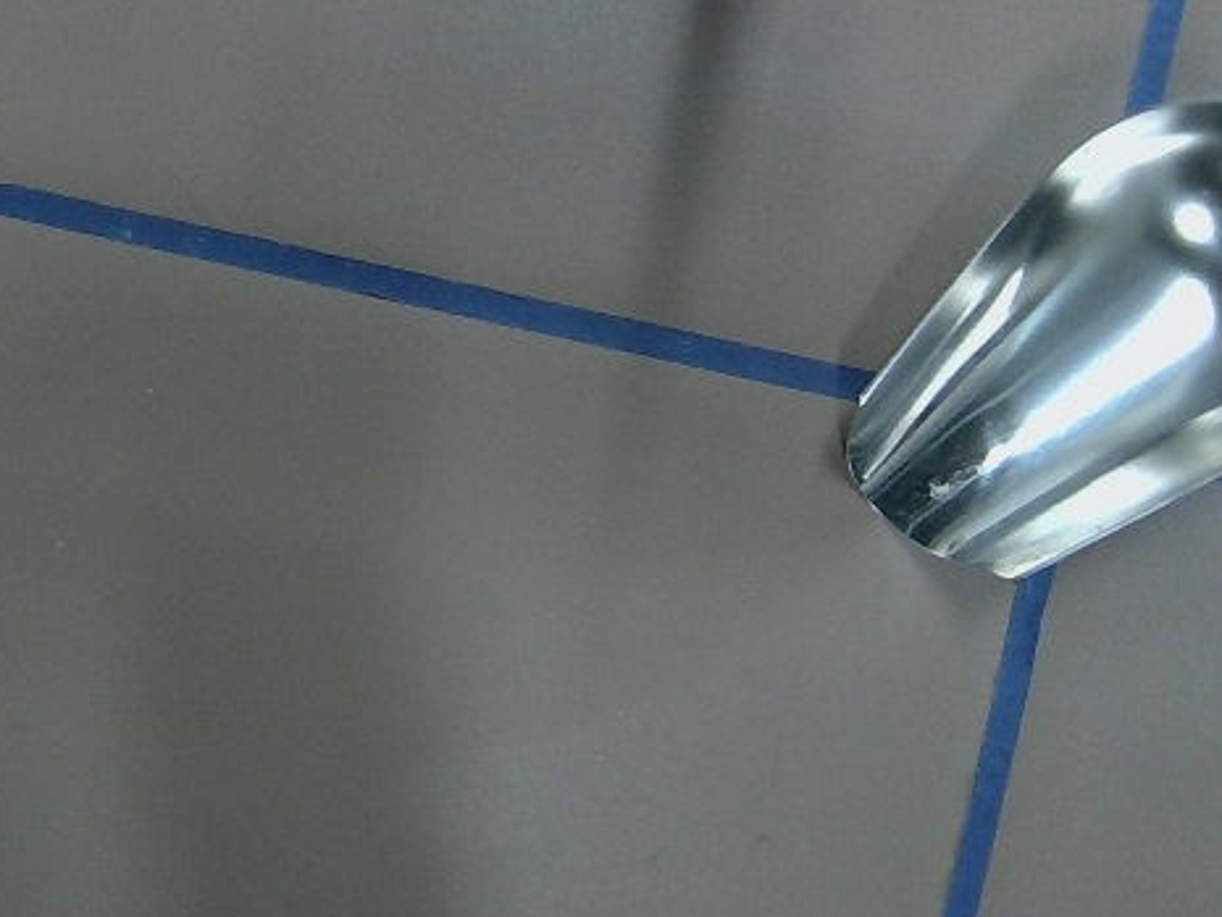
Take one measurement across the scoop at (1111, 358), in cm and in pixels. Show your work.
True span ≈ 9.3 cm
Opposite edges: (1025, 201), (1186, 493)
Apparent span = √((1186 - 1025)² + (493 - 201)²) = 333 px
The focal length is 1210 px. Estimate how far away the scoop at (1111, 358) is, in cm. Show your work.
Distance = focal length · true span / apparent span = 1210 · 9.3 / 333 = 33.8 cm
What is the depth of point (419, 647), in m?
0.365
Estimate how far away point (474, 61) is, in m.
0.364
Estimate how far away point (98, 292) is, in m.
0.365
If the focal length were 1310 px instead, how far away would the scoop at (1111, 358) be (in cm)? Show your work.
Distance = focal length · true span / apparent span = 1310 · 9.3 / 333 = 36.6 cm
